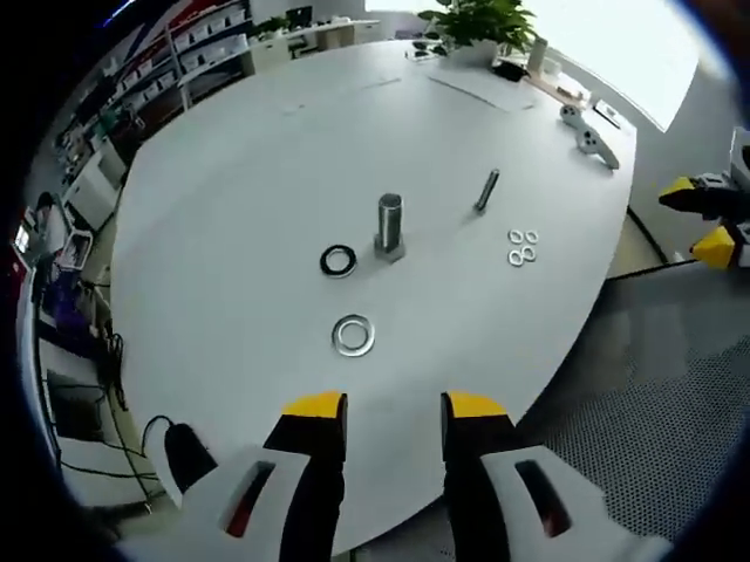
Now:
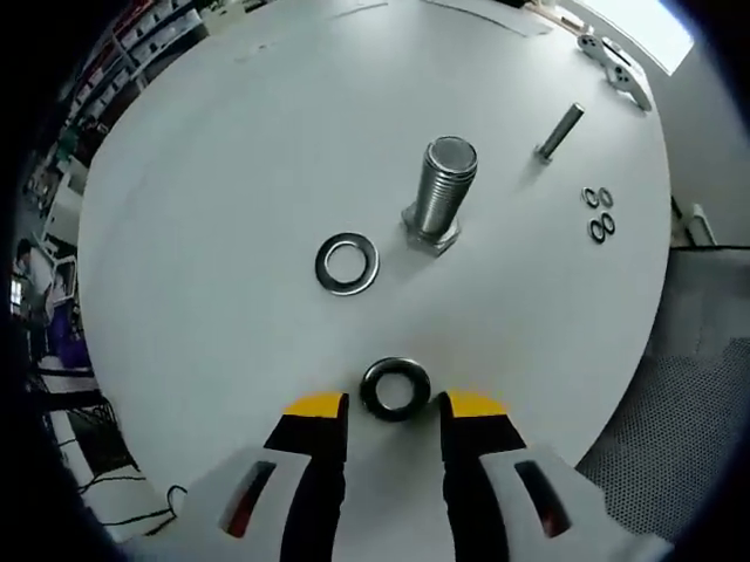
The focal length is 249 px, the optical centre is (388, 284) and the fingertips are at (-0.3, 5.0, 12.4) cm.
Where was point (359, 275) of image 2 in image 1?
[343, 268]
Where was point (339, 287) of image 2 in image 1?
[331, 273]
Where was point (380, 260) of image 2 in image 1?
[357, 261]
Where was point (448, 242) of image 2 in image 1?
[398, 255]
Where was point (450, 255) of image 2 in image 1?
[399, 264]
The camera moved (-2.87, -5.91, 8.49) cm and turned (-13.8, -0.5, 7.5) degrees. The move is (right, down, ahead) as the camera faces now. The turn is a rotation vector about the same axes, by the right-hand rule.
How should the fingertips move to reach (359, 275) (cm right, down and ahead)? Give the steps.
Match in image 1: (343, 268)
Lens distortion: small
With the camera's turn undone = (343, 268) rotated by (13.8, 0.5, -7.5) degrees = (338, 212)
Shift in y = 212 - 275 = -63 px
Pixels from centre = 212 - 284 = -72 px
Depth = (focal length * move down - pixels from centre * move ahead) / shift = (249 * (-5.91) - (-72) * 8.49) / (-63) = (-1471.59 - (-611.28)) / (-63) = -860.31 / (-63) = 13.7 cm
Right of the camera = (x - centre x) * depth / focal length = (359 - 388) * 13.7 / 249 = -1.6 cm
Down from the camera = (y - centre y) * depth / focal length = (275 - 284) * 13.7 / 249 = -0.5 cm
Offset = (right, down, depth) - fingertips = (-1.6, -0.5, 13.7) - (-0.3, 5.0, 12.4) = (-1.3, -5.5, 1.3) cm
Would closing now pinch that exact spot? no
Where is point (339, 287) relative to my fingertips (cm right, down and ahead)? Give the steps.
Match in image 1: (331, 273)
Lens distortion: small
With the camera's turn undone = (331, 273) rotated by (13.8, 0.5, -7.5) degrees = (326, 219)
Shift in y = 219 - 287 = -68 px
Pixels from centre = 219 - 284 = -65 px
Depth = (focal length * move down - pixels from centre * move ahead) / shift = (249 * (-5.91) - (-65) * 8.49) / (-68) = (-1471.59 - (-551.85)) / (-68) = -919.74 / (-68) = 13.5 cm
Right of the camera = (x - centre x) * depth / focal length = (339 - 388) * 13.5 / 249 = -2.7 cm
Down from the camera = (y - centre y) * depth / focal length = (287 - 284) * 13.5 / 249 = 0.2 cm
Offset = (right, down, depth) - fingertips = (-2.7, 0.2, 13.5) - (-0.3, 5.0, 12.4) = (-2.4, -4.8, 1.1) cm
Would closing now pinch that exact spot? no
